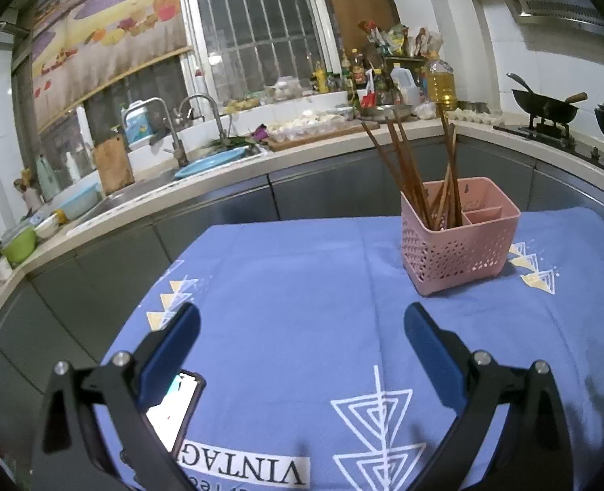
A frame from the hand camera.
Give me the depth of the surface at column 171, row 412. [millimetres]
210 mm

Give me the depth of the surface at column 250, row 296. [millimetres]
366 mm

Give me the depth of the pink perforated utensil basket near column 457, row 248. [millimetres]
257 mm

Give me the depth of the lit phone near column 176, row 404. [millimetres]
220 mm

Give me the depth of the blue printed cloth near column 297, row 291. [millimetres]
358 mm

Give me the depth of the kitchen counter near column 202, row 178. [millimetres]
643 mm

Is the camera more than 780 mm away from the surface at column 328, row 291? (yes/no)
no

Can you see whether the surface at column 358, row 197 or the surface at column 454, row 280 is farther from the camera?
the surface at column 358, row 197

